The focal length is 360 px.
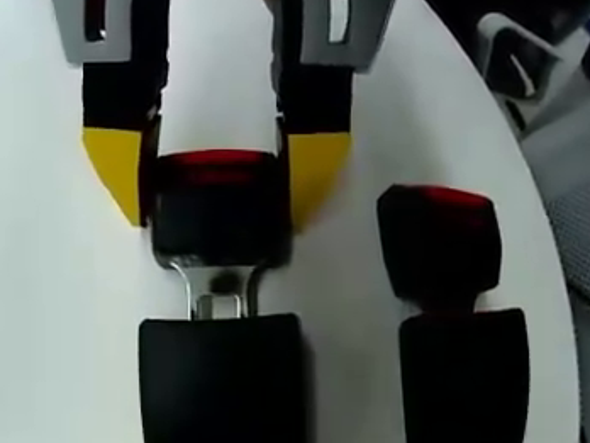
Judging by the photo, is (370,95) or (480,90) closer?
(370,95)

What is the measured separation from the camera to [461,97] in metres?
0.228

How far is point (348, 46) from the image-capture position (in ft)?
0.338

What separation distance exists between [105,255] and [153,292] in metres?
0.028

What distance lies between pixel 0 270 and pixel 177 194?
96 mm

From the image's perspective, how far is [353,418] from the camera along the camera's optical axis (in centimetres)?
12.6

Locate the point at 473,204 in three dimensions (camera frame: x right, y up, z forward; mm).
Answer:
(78, 11, 143)

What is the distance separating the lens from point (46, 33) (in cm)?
20.7

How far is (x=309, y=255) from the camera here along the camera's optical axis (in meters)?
0.153

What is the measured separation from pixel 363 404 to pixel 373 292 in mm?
47

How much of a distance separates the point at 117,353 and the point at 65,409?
3.3 centimetres

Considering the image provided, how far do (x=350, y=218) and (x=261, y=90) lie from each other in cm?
8.7

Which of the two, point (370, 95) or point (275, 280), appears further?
point (370, 95)

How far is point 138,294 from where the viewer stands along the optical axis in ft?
0.435

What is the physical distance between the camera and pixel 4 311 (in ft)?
0.384

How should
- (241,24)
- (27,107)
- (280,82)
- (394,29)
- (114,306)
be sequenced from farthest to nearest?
(394,29) → (241,24) → (27,107) → (114,306) → (280,82)

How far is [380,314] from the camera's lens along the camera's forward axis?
5.78 inches

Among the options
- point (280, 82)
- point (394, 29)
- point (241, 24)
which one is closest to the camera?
point (280, 82)

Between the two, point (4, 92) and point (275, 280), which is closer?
point (275, 280)

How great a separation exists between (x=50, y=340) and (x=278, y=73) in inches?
5.29

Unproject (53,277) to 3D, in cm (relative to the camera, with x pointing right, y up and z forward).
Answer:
(-10.3, -2.1, 12.9)

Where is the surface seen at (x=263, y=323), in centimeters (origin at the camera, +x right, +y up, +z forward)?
(-0.9, -3.1, 10.6)

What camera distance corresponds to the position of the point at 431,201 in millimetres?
140
